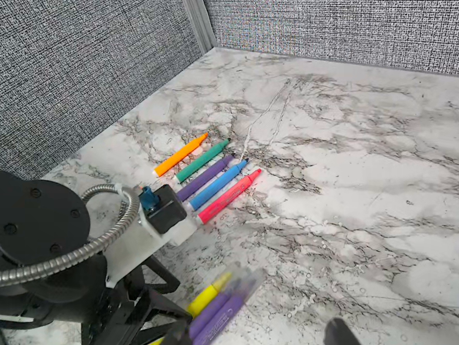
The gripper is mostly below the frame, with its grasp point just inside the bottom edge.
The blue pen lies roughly 387 mm from the fingertips.
